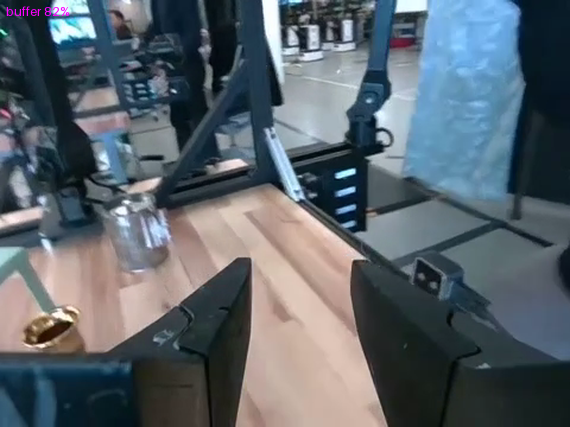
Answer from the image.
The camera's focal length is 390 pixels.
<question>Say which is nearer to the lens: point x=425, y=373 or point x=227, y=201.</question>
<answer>point x=425, y=373</answer>
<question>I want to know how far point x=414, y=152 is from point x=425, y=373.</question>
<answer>287.8 centimeters</answer>
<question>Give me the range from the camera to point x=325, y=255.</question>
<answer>54.3 centimeters</answer>
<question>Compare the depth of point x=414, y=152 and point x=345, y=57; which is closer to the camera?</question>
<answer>point x=414, y=152</answer>
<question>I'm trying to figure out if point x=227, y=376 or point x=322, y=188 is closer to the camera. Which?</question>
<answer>point x=227, y=376</answer>
